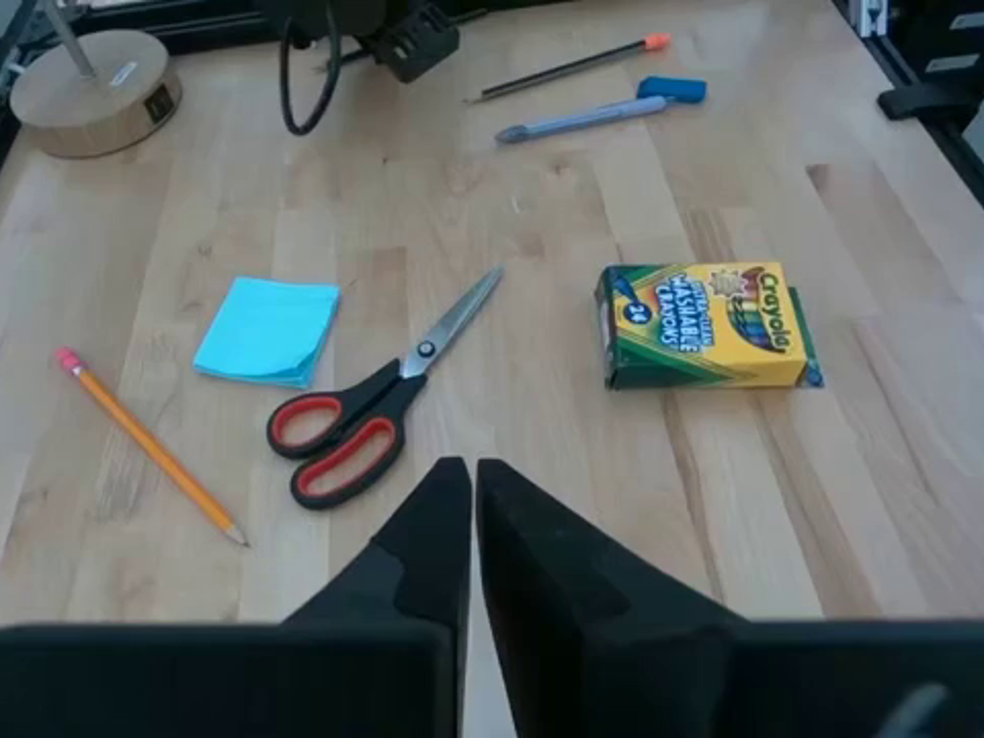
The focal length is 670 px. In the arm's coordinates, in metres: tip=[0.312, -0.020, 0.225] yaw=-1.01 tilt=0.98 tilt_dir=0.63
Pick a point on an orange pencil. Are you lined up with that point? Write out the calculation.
Orange pencil: at (72, 365)
Going straight down, the gripper lands at: (491, 719)
Error right in the image ~ -0.254 m
Error up in the image ~ 0.206 m
Image right, in the arm's axes = (cos(yaw), sin(yaw)) = (cos(-1.01), sin(-1.01)) = (0.532, -0.847)
Image up, in the arm's axes = (-sin(yaw), cos(yaw)) = (0.847, 0.532)
Move = error right * image right + error up * image up = -0.254 * (0.532, -0.847) + 0.206 * (0.847, 0.532) = (0.039, 0.325) m
Target = tip + move = (0.312, -0.020) + (0.039, 0.325) = (0.351, 0.305) m
Distance to move = sqrt(0.039**2 + 0.325**2) = 0.327 m
Lined up (within 0.02 m)? 0.327 >= 0.02, so no
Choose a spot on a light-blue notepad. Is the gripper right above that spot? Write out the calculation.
Light-blue notepad: at (265, 339)
Going straight down, the gripper lands at: (491, 719)
Error right in the image ~ -0.128 m
Error up in the image ~ 0.217 m
Image right, in the arm's axes = (cos(yaw), sin(yaw)) = (cos(-1.01), sin(-1.01)) = (0.532, -0.847)
Image up, in the arm's axes = (-sin(yaw), cos(yaw)) = (0.847, 0.532)
Move = error right * image right + error up * image up = -0.128 * (0.532, -0.847) + 0.217 * (0.847, 0.532) = (0.116, 0.224) m
Target = tip + move = (0.312, -0.020) + (0.116, 0.224) = (0.428, 0.204) m
Distance to move = sqrt(0.116**2 + 0.224**2) = 0.252 m
Lined up (within 0.02 m)? 0.252 >= 0.02, so no
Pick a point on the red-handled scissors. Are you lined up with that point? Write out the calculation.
Red-handled scissors: at (363, 408)
Going straight down, the gripper lands at: (491, 719)
Error right in the image ~ -0.063 m
Error up in the image ~ 0.163 m
Image right, in the arm's axes = (cos(yaw), sin(yaw)) = (cos(-1.01), sin(-1.01)) = (0.532, -0.847)
Image up, in the arm's axes = (-sin(yaw), cos(yaw)) = (0.847, 0.532)
Move = error right * image right + error up * image up = -0.063 * (0.532, -0.847) + 0.163 * (0.847, 0.532) = (0.105, 0.140) m
Target = tip + move = (0.312, -0.020) + (0.105, 0.140) = (0.417, 0.120) m
Distance to move = sqrt(0.105**2 + 0.140**2) = 0.175 m
Lined up (within 0.02 m)? 0.175 >= 0.02, so no
